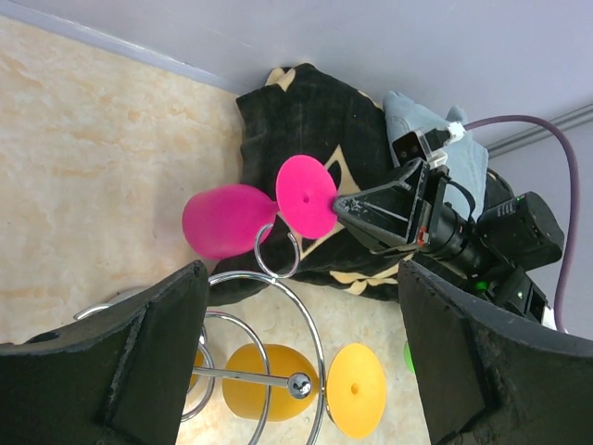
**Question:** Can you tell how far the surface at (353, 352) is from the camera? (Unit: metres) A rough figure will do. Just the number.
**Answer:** 0.32

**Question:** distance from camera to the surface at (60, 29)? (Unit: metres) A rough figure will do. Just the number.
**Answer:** 0.46

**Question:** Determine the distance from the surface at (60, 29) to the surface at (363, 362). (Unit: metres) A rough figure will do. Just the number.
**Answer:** 0.54

